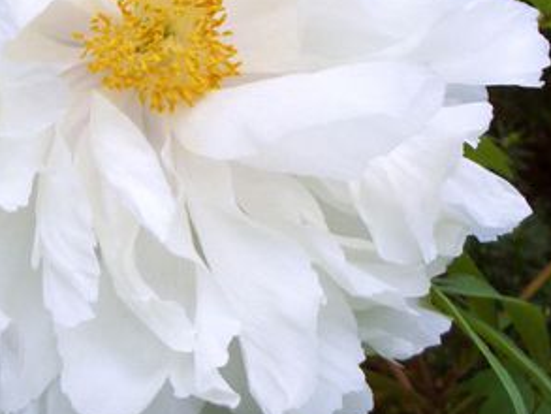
[request] Tell me how far it is between the flower center at (162, 38) and the white peony flower at (117, 74). I need it in millimeters. Roughly is fine.
[reply] 14
[request] For this image, determine the depth of the flower center. I need it in millimeters. Roughly is fine.
[reply] 399
